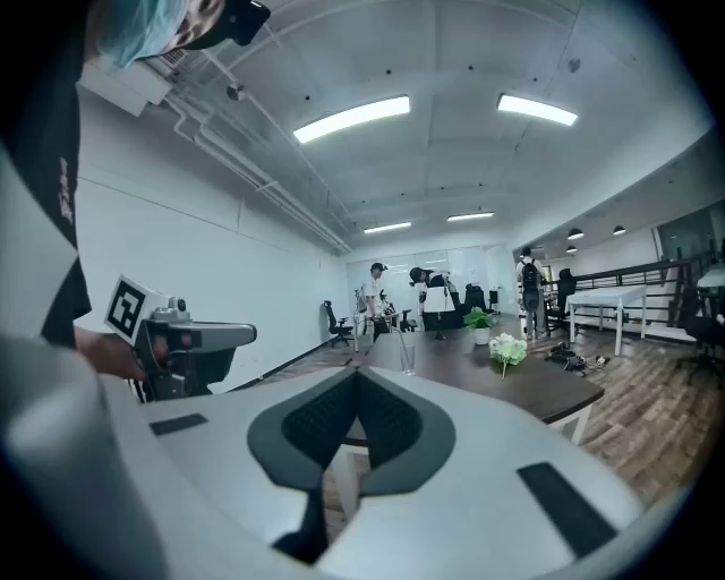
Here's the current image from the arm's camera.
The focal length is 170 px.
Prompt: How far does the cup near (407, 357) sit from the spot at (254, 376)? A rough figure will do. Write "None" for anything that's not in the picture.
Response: Just about 242 cm.

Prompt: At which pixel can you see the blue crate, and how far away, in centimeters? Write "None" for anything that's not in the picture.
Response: None

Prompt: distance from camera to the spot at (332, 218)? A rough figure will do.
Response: Estimated at 476 cm.

